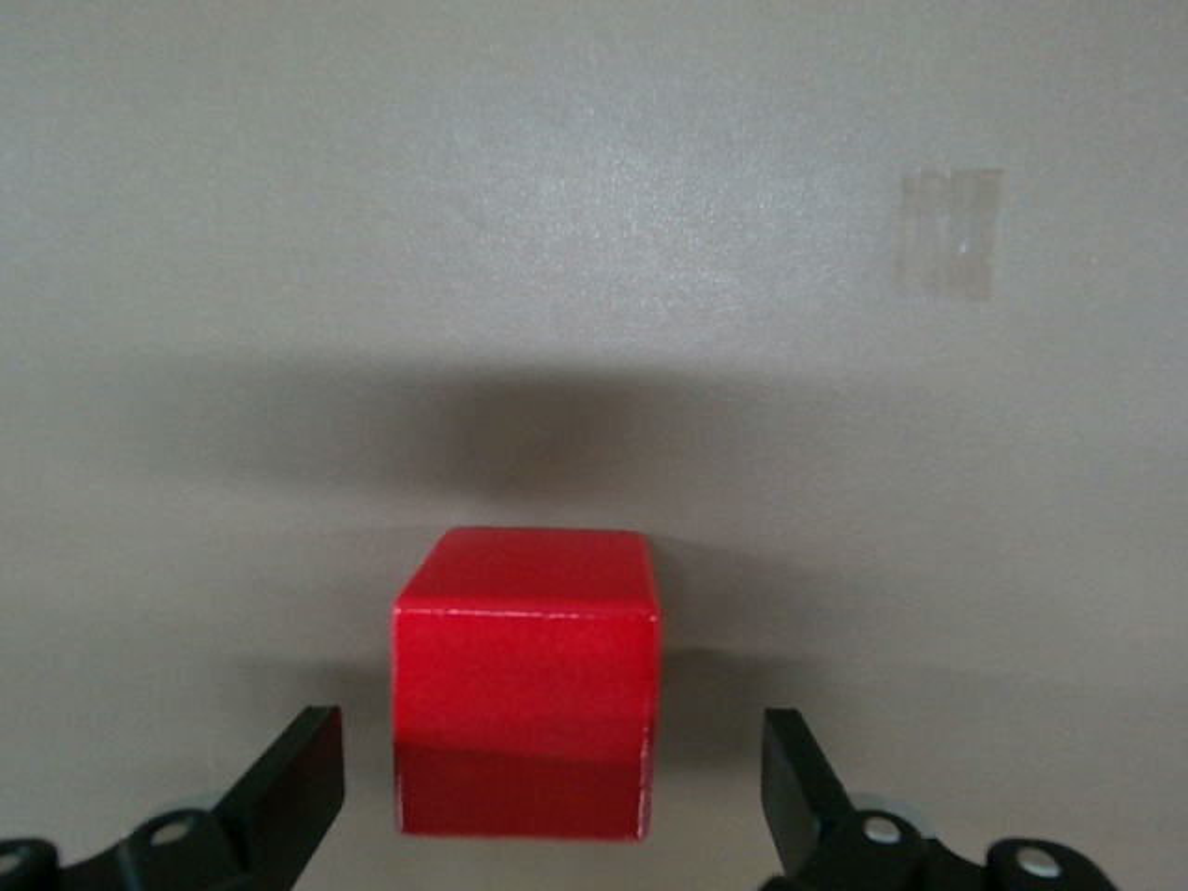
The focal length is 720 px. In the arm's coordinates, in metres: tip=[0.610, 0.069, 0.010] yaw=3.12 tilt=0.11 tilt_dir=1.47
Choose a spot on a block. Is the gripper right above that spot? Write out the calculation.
Block: pixel (524, 682)
Where the gripper would land: (554, 725)
Error right in the picture: about -0.003 m
Error up in the picture: about 0.027 m
Picture right, in the arm's axes = (cos(yaw), sin(yaw)) = (cos(3.12), sin(3.12)) = (-1.000, 0.022)
Picture up, in the arm's axes = (-sin(yaw), cos(yaw)) = (-0.022, -1.000)
Move = error right * picture right + error up * picture up = -0.003 * (-1.000, 0.022) + 0.027 * (-0.022, -1.000) = (0.002, -0.027) m
Goal = tip + move = (0.610, 0.069) + (0.002, -0.027) = (0.612, 0.042) m
Length of the move = sqrt(0.002^2 + (-0.027)^2) = 0.027 m
Lined up (within 0.02 m)? 0.027 >= 0.02, so no
